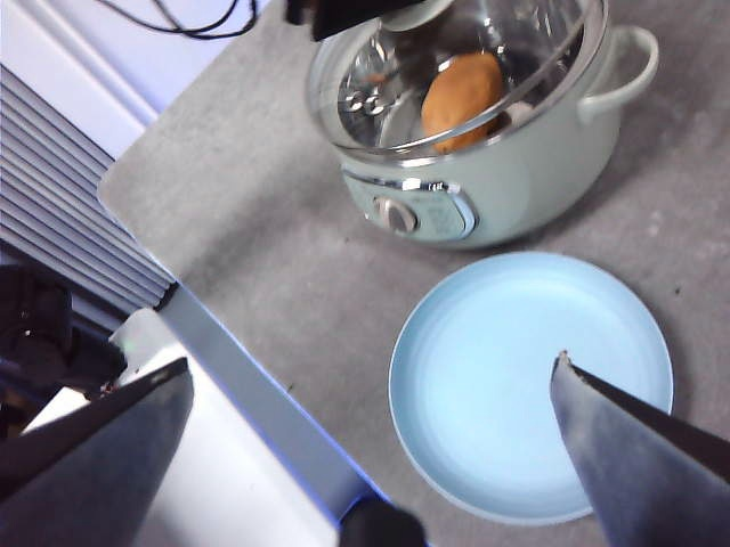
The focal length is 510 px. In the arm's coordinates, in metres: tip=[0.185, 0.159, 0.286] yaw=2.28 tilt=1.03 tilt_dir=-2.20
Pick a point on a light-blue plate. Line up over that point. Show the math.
Light-blue plate: at (477, 347)
Going straight down, the gripper lands at: (514, 535)
Error right in the picture ≈ -0.008 m
Error up in the picture ≈ 0.136 m
Picture right, in the arm's axes = (cos(yaw), sin(yaw)) = (cos(2.28), sin(2.28)) = (-0.651, 0.759)
Picture up, in the arm's axes = (-sin(yaw), cos(yaw)) = (-0.759, -0.651)
Move = error right × picture right + error up × picture up = -0.008 × (-0.651, 0.759) + 0.136 × (-0.759, -0.651) = (-0.098, -0.095) m
New position = tip + move = (0.185, 0.159) + (-0.098, -0.095) = (0.087, 0.064) m
Length of the move = √((-0.098)² + (-0.095)²) = 0.136 m
Lined up before moving (within 0.02 m)? 0.136 ≥ 0.02, so no
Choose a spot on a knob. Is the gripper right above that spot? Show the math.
Knob: at (399, 219)
Going straight down, the gripper lands at: (514, 535)
Error right in the picture ≈ -0.047 m
Error up in the picture ≈ 0.220 m
Picture right, in the arm's axes = (cos(yaw), sin(yaw)) = (cos(2.28), sin(2.28)) = (-0.651, 0.759)
Picture up, in the arm's axes = (-sin(yaw), cos(yaw)) = (-0.759, -0.651)
Move = error right × picture right + error up × picture up = -0.047 × (-0.651, 0.759) + 0.220 × (-0.759, -0.651) = (-0.136, -0.179) m
New position = tip + move = (0.185, 0.159) + (-0.136, -0.179) = (0.049, -0.020) m
Length of the move = √((-0.136)² + (-0.179)²) = 0.225 m
Lined up (within 0.02 m)? 0.225 ≥ 0.02, so no
